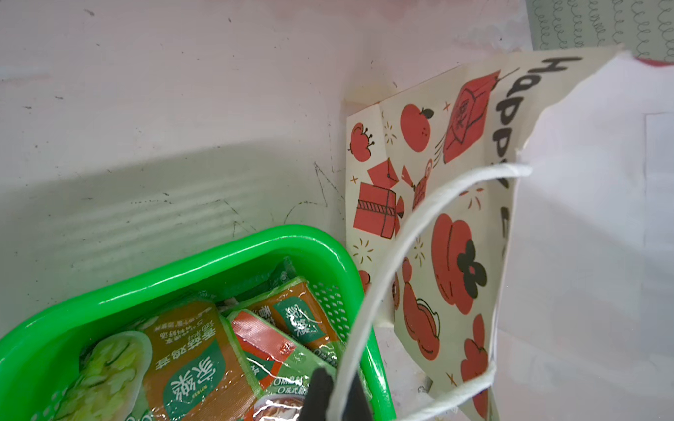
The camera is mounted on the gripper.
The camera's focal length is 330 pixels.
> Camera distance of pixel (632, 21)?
In camera coordinates, pixel (632, 21) has a depth of 20.0 in.
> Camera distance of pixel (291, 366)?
In camera coordinates, pixel (291, 366) has a depth of 11.6 in.
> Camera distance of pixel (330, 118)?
In camera coordinates, pixel (330, 118) has a depth of 15.4 in.
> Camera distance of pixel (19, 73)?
In camera coordinates, pixel (19, 73) has a depth of 10.4 in.
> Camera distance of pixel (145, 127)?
In camera coordinates, pixel (145, 127) has a depth of 12.0 in.
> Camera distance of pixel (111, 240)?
In camera coordinates, pixel (111, 240) has a depth of 11.6 in.
